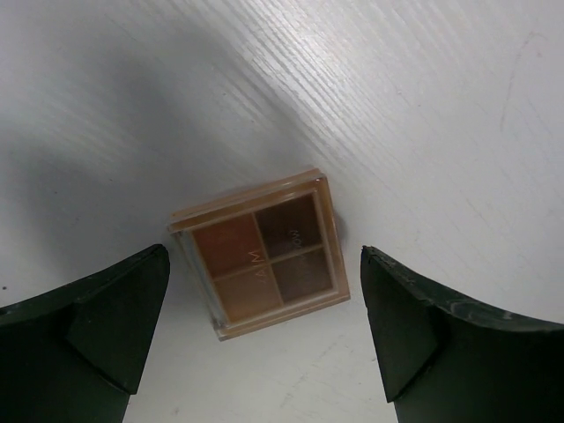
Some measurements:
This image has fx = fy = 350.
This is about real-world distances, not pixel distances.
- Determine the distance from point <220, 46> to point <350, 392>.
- 8.1 inches
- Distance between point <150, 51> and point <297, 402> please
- 8.0 inches
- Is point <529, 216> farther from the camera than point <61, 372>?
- yep
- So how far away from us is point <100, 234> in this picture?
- 5.7 inches
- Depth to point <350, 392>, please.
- 8.5 inches
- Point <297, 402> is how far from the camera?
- 8.3 inches
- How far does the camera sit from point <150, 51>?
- 4.7 inches
